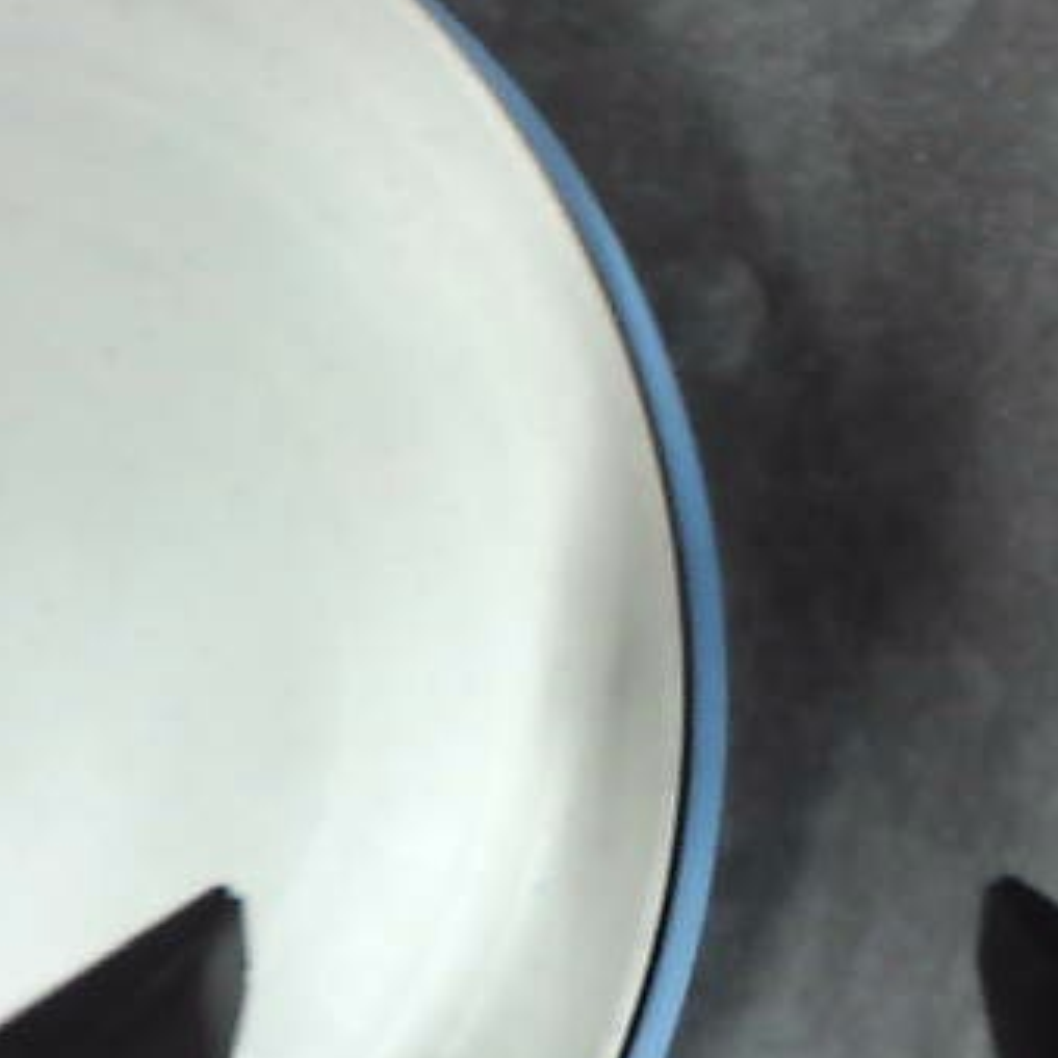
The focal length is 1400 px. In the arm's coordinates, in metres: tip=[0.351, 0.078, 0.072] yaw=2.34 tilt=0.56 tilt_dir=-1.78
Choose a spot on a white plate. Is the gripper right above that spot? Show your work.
White plate: pixel (129, 500)
Where the gripper would land: (682, 901)
Gap right in the image ≈ -0.080 m
Gap up in the image ≈ 0.045 m
Image right, in the arm's axes = (cos(yaw), sin(yaw)) = (cos(2.34), sin(2.34)) = (-0.696, 0.718)
Image up, in the arm's axes = (-sin(yaw), cos(yaw)) = (-0.718, -0.696)
Move = gap right × image right + gap up × image up = -0.080 × (-0.696, 0.718) + 0.045 × (-0.718, -0.696) = (0.023, -0.089) m
New position = tip + move = (0.351, 0.078) + (0.023, -0.089) = (0.374, -0.011) m
Distance to move = √(0.023² + (-0.089)²) = 0.092 m
Lined up (within 0.02 m)? 0.092 ≥ 0.02, so no
